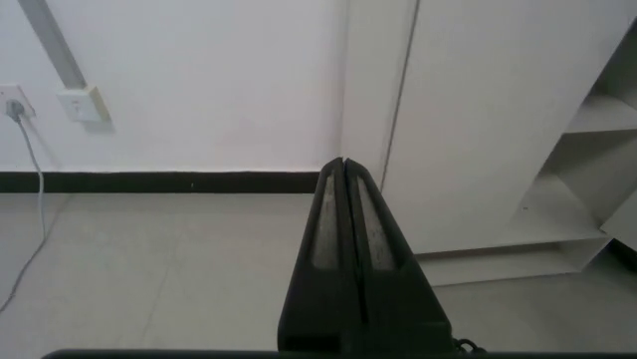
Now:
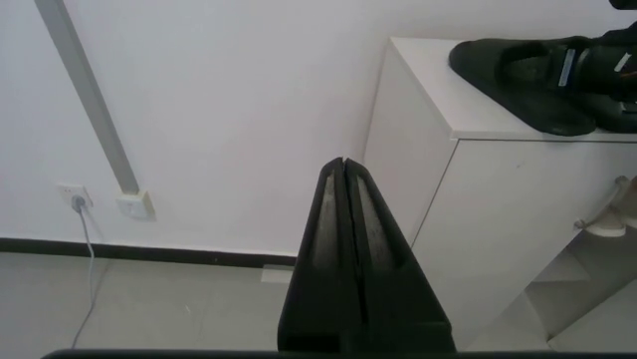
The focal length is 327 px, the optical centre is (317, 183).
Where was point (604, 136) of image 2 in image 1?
out of view
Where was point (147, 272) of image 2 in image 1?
[112, 205]
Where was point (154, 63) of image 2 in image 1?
out of view
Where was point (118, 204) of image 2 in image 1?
[62, 103]
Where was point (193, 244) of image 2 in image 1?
[163, 165]
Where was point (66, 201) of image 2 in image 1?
[1, 111]
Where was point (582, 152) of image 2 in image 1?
out of view
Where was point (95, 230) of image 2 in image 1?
[44, 152]
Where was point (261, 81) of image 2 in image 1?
out of view
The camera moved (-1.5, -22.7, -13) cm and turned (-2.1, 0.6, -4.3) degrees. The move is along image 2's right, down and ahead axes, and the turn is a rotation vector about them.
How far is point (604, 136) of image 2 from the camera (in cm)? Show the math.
In image 1: out of view, so can't triangulate
Estimated depth ≈ 27.8 cm
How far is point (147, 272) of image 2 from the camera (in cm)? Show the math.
In image 1: (112, 205)
Lens distortion: small
With the camera's turn undone = (112, 205) rotated by (2.1, -0.6, 4.3) degrees = (107, 177)
Parallax in y = 177 − 272 = -95 px
Pixels from centre = 177 − 183 = -6 px
Depth = (focal length × move down − pixels from centre × move ahead) ÷ parallax = (327 × (-22.7) − (-6) × (-13)) ÷ (-95) = (-7422.9 − 78) ÷ (-95) = -7500.9 ÷ (-95) = 79.0 cm
